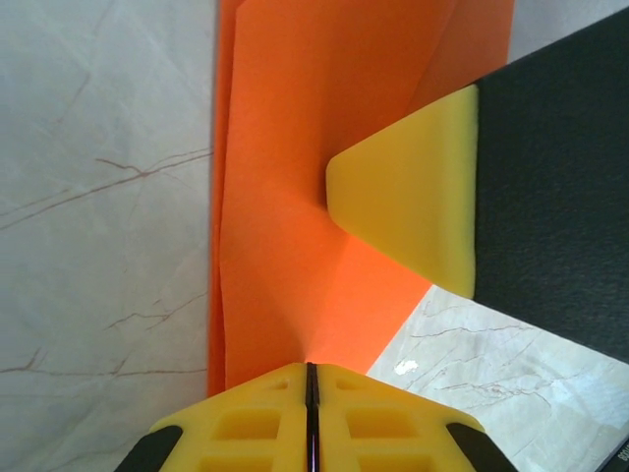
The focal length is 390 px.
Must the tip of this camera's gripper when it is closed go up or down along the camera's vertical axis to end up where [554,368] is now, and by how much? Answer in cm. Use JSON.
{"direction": "down", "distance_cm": 3.3}

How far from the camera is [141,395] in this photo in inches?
3.15

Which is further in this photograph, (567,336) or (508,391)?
(508,391)

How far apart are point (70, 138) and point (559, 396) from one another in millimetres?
256

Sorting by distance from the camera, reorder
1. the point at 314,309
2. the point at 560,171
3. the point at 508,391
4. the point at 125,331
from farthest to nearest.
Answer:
the point at 508,391, the point at 314,309, the point at 125,331, the point at 560,171

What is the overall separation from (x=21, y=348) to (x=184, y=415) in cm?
3.1

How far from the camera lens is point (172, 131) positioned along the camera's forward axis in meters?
0.07

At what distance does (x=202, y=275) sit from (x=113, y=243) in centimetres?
1.9

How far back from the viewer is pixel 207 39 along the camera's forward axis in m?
0.07

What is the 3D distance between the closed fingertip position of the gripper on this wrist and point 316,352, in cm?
1.2

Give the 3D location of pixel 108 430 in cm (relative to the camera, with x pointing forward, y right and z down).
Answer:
(7.8, -4.1, 3.9)

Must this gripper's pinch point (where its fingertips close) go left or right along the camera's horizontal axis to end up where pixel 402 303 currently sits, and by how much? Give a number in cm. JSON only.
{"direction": "right", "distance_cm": 2.8}

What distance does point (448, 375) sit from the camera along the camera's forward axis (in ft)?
0.47

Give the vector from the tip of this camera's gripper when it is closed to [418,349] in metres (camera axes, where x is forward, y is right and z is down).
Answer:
(0.037, 0.036, 0.003)

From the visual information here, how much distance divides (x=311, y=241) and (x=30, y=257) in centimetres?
5.6

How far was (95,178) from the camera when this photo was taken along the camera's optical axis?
67mm

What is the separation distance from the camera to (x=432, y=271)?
68 millimetres

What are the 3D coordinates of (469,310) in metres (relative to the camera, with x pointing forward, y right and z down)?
(0.142, 0.059, 0.027)

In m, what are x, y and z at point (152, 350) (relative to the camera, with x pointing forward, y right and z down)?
(0.079, -0.032, 0.023)

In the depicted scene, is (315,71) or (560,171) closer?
(560,171)

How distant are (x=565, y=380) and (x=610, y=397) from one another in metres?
0.10

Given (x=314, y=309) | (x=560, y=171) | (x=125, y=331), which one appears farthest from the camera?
(x=314, y=309)

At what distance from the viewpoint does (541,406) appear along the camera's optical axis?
0.660ft

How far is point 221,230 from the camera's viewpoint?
0.267 ft

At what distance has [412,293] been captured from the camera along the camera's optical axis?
0.395 feet

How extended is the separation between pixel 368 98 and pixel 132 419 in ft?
0.29
